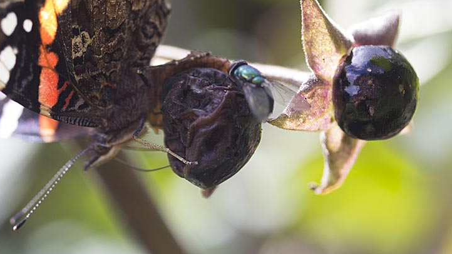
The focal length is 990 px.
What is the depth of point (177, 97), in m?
0.164
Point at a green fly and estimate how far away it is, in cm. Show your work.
Pixel: (259, 90)
Edge pixels: (231, 67), (302, 108)
Apparent size = sqrt((302 - 231)^2 + (108 - 67)^2) = 82 px
Real size ≈ 1.3 cm
Distance from the camera = focal length * real size / apparent size = 990 * 1.3 / 82 = 15.7 cm
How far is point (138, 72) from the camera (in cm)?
17.4
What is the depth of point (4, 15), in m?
0.168
